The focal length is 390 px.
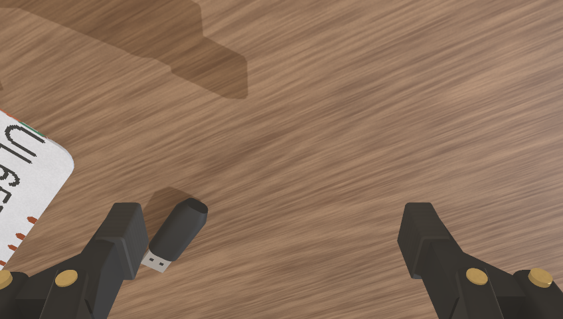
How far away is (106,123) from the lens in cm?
15.5

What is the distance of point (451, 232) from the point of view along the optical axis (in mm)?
184

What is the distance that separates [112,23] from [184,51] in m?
0.026

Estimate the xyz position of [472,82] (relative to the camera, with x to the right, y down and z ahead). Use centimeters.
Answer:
(7.1, -2.9, 14.4)

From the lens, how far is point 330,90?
14.6cm

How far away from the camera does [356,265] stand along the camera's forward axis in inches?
7.73

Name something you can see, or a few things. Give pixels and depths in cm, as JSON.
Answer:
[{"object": "plug", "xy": [175, 234], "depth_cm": 17.4}]

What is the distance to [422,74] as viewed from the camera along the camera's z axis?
142 millimetres

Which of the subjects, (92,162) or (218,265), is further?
(218,265)

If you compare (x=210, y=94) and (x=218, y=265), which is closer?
(x=210, y=94)

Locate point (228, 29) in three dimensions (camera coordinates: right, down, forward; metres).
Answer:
(-0.018, -0.045, 0.135)

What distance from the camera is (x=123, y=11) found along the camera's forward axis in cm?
13.2

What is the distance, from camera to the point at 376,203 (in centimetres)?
17.5

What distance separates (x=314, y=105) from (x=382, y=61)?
2.9cm

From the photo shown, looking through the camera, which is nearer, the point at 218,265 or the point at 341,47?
the point at 341,47

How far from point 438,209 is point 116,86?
0.481 feet

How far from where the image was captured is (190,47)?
0.138 meters
